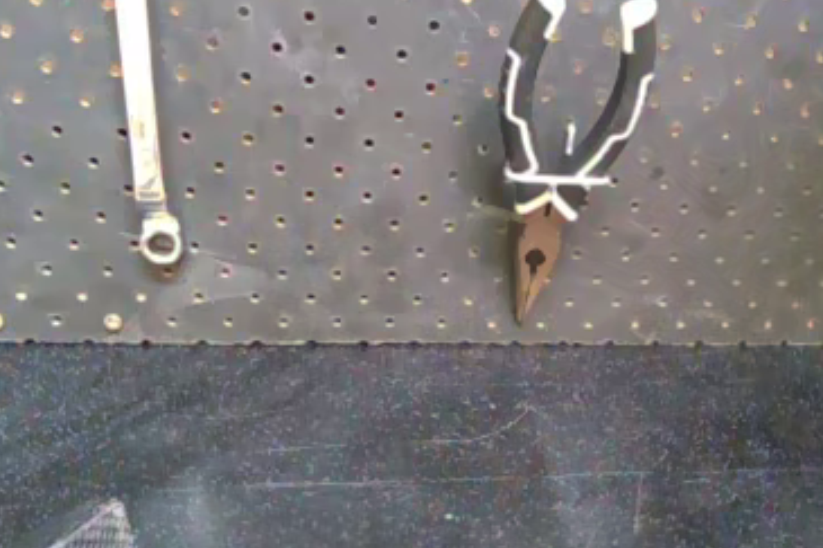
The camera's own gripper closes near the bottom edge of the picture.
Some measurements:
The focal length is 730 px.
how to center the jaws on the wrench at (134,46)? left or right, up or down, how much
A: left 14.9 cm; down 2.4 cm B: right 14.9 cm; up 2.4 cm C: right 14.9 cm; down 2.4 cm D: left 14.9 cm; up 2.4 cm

D

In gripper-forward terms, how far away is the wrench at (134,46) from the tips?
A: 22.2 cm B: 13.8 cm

A

